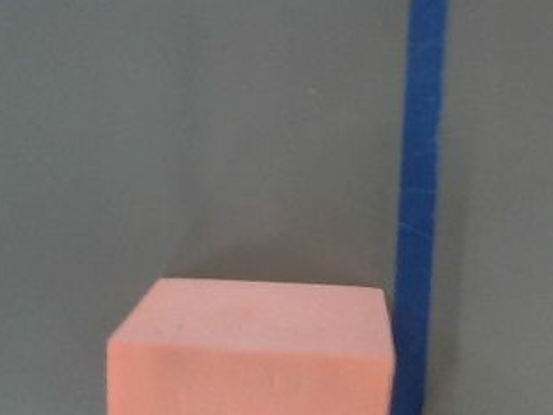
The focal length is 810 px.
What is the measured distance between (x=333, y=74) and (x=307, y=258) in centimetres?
5.0

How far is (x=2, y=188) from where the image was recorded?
0.741ft

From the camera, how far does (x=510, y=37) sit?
0.21m

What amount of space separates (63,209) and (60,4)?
0.06 meters

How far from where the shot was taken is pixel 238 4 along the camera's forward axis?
213 mm

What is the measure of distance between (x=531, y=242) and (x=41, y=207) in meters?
0.13

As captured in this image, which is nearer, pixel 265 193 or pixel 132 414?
pixel 132 414

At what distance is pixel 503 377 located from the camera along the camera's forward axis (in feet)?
0.73

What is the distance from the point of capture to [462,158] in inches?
8.47

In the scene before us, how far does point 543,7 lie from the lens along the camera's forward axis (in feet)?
0.68

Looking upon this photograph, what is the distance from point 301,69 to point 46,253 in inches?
3.47

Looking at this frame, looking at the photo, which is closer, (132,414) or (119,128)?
(132,414)

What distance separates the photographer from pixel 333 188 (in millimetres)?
219

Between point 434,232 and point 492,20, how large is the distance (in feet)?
0.18

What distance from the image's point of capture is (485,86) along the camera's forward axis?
212 mm

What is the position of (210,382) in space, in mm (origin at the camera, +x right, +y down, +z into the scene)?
(-14, 36, 168)

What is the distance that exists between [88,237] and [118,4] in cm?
6.4

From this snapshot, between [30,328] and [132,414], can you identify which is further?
[30,328]

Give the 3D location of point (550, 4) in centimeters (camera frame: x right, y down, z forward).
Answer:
(6.9, -5.1, 20.7)

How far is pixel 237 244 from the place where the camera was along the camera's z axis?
0.733ft

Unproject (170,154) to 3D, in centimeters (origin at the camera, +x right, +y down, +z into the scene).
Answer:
(-2.9, -1.4, 22.1)
